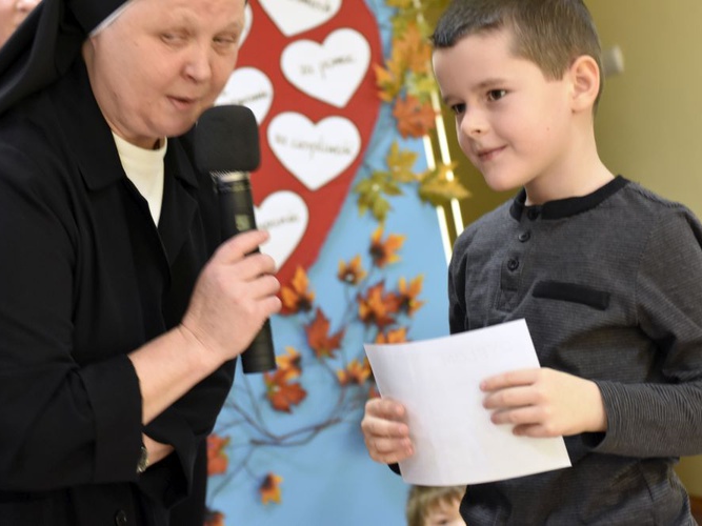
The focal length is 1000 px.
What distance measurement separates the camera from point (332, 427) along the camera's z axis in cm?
326

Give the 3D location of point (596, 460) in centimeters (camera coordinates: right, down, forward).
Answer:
(38, 30, 154)

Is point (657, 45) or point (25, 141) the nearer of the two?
point (25, 141)

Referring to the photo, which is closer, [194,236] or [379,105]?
[194,236]

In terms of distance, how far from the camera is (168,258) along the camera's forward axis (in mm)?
1620

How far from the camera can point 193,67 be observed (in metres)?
1.47

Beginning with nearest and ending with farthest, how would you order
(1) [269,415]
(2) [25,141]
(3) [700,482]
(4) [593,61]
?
(2) [25,141]
(4) [593,61]
(1) [269,415]
(3) [700,482]

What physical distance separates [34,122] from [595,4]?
411 centimetres

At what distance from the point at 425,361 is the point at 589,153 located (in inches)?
18.8

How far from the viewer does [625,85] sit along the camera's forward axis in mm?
4954

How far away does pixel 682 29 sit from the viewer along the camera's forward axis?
454 centimetres

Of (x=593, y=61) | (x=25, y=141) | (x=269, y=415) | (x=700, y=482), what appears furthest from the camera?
(x=700, y=482)

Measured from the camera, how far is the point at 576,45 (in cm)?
170

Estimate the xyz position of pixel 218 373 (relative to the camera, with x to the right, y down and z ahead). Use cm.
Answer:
(-23, 19, 171)

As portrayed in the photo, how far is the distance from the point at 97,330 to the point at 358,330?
193 cm

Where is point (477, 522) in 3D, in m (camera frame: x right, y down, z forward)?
(0.21, 0.43, 1.64)

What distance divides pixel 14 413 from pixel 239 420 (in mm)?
1855

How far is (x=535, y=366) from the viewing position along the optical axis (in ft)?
4.70

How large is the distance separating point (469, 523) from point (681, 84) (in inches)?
136

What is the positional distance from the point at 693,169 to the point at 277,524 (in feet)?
8.72

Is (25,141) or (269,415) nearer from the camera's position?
(25,141)

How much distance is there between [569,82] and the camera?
1.68 metres

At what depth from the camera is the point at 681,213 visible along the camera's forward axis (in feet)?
5.13
